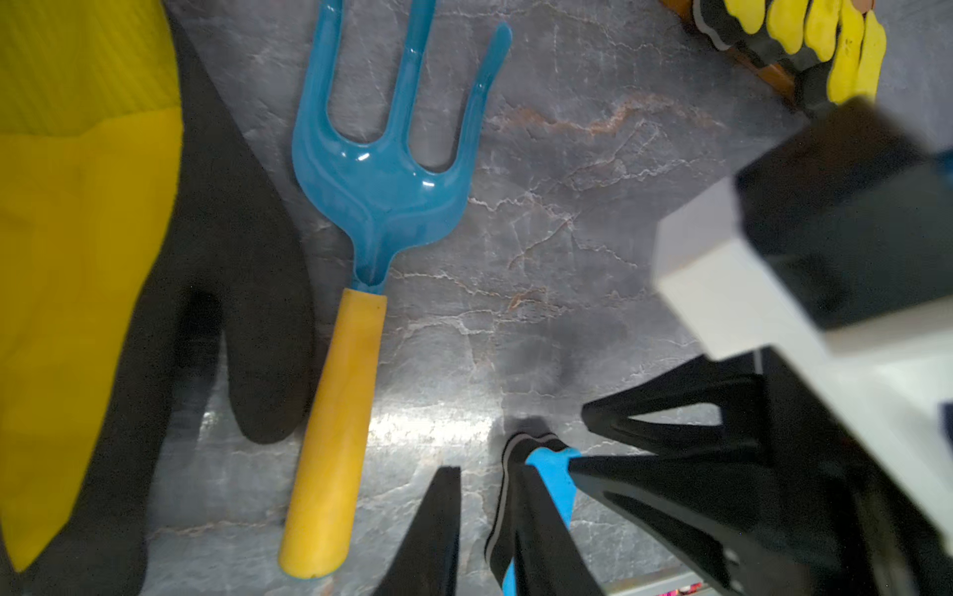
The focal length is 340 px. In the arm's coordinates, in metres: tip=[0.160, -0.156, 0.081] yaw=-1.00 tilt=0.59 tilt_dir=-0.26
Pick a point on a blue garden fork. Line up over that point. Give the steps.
Blue garden fork: at (381, 190)
Spot straight below the gripper: (415, 399)
Offset right in the picture ≈ -0.015 m
Offset up in the picture ≈ 0.087 m
Picture right, in the arm's axes = (cos(yaw), sin(yaw)) = (cos(-1.00), sin(-1.00)) = (0.540, -0.841)
Picture up, in the arm's axes = (-sin(yaw), cos(yaw)) = (0.841, 0.540)
Move = offset right × picture right + offset up × picture up = -0.015 × (0.540, -0.841) + 0.087 × (0.841, 0.540) = (0.065, 0.060) m
Goal = tip + move = (0.160, -0.156) + (0.065, 0.060) = (0.225, -0.096) m
Length of the move = √(0.065² + 0.060²) = 0.088 m
Lined up to begin with (within 0.02 m)? 0.088 ≥ 0.02, so no
